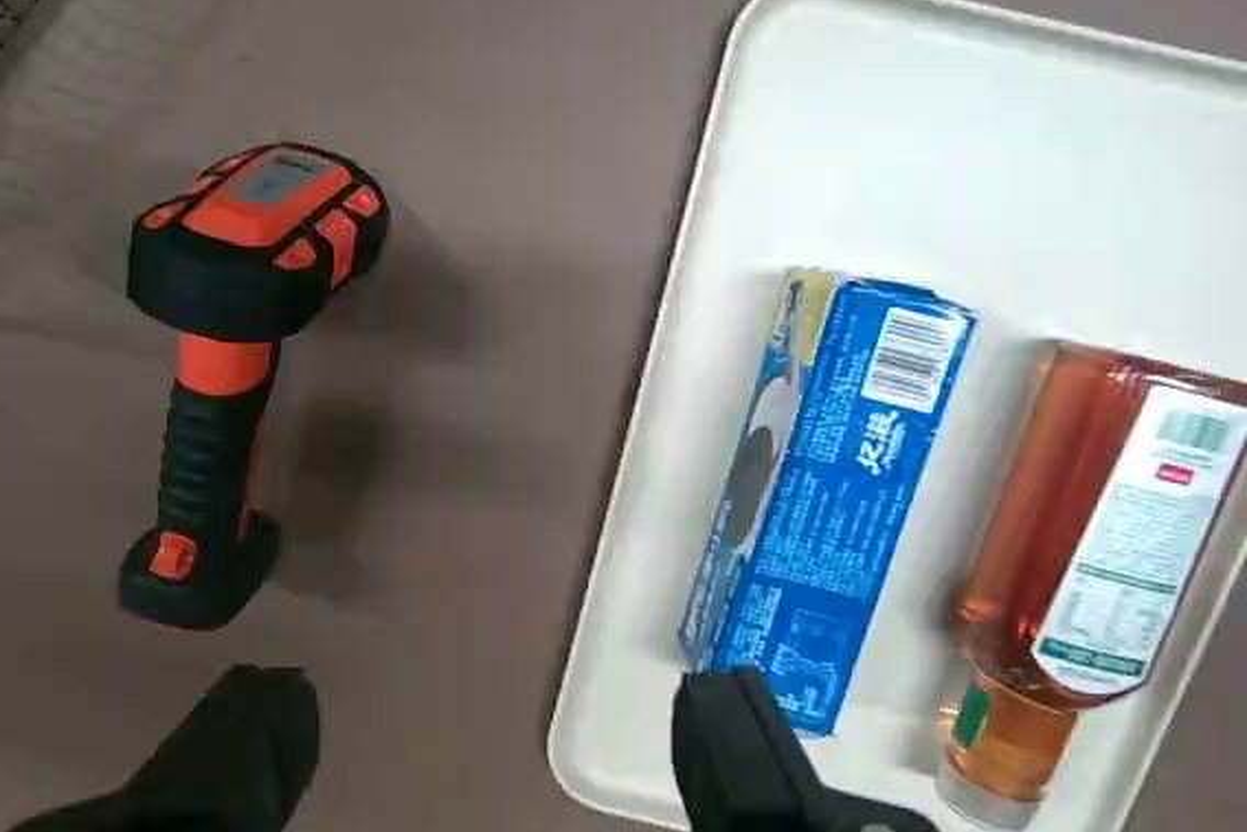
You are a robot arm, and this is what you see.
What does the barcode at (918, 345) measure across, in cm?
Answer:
2.7 centimetres wide.
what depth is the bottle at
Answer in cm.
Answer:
Its depth is about 30.4 centimetres.
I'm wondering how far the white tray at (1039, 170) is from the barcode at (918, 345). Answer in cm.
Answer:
roughly 10.5 centimetres
